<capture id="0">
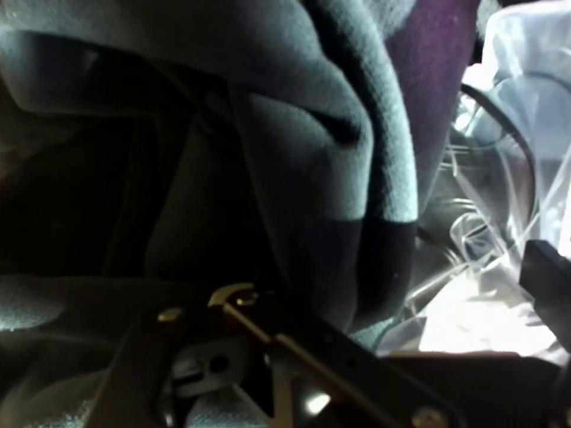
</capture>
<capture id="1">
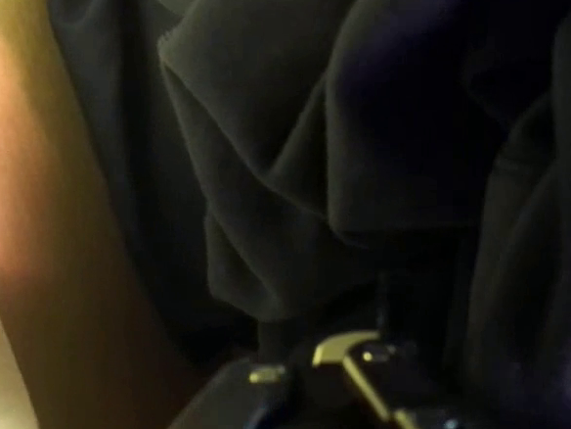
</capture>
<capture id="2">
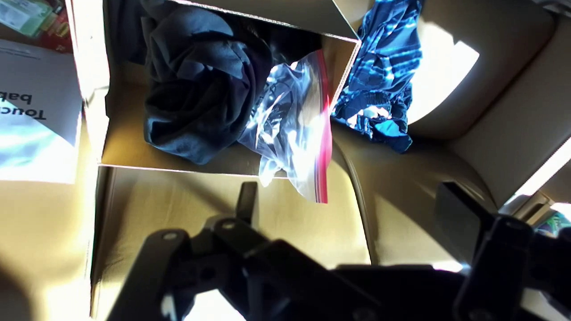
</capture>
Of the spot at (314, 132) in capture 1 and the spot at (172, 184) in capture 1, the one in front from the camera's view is the spot at (314, 132) in capture 1.
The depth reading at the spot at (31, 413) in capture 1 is 9.0 in.
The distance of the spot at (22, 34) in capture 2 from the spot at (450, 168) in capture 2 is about 46.6 in.
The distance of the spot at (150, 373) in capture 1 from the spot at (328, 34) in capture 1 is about 7.1 in.
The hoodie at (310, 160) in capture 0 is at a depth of 4.3 in.
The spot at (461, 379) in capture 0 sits 3.4 in from the camera.
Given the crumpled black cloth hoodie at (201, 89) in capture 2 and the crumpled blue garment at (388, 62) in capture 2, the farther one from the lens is the crumpled blue garment.
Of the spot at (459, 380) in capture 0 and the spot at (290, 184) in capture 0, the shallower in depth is the spot at (459, 380) in capture 0.
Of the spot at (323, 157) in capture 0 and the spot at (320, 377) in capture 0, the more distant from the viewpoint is the spot at (323, 157) in capture 0.
